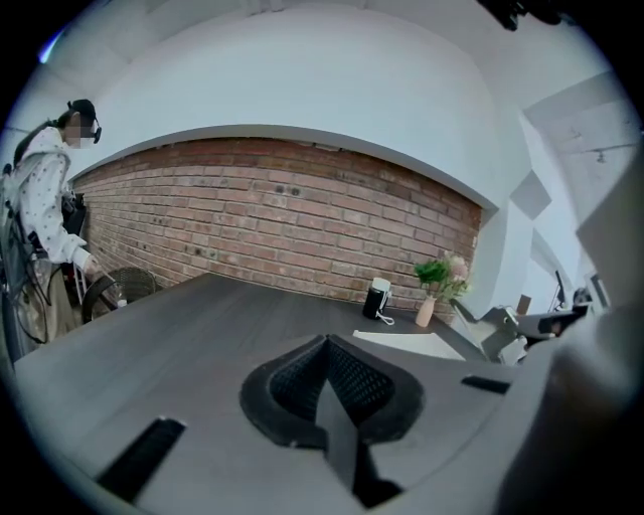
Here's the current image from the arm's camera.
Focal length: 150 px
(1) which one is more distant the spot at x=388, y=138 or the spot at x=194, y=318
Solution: spot at x=388, y=138
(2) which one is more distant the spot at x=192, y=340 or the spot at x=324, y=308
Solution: spot at x=324, y=308
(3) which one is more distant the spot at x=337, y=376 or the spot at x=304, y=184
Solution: spot at x=304, y=184
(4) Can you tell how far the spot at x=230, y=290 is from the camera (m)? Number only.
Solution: 0.544
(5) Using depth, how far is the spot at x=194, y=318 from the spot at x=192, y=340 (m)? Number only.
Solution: 0.094
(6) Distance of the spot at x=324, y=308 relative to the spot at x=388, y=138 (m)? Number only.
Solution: 0.718
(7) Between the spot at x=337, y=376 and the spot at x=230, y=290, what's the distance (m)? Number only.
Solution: 0.599
